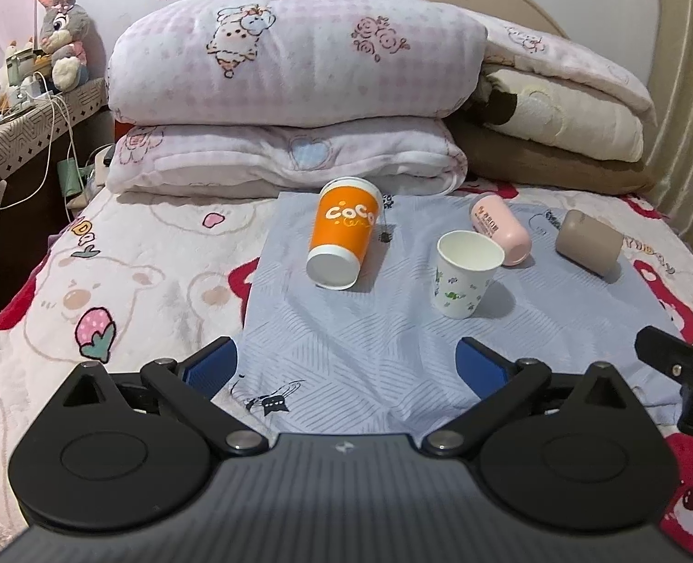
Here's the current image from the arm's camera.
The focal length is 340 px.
Looking at this photo, is the point at (x=327, y=413) farther from the camera than the point at (x=406, y=43)? Answer in JSON.
Answer:
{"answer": false}
I want to know how far the point at (x=320, y=377) is from the camera. Report lengths in inches. Answer in JSON.
Answer:
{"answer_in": 12.3}
Which is the more distant of the point at (x=347, y=277) and the point at (x=560, y=158)? Answer in JSON.
Answer:
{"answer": "point at (x=560, y=158)"}
Give me the depth of the point at (x=614, y=313). Report lengths in inches. Answer in JSON.
Answer:
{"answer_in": 14.9}
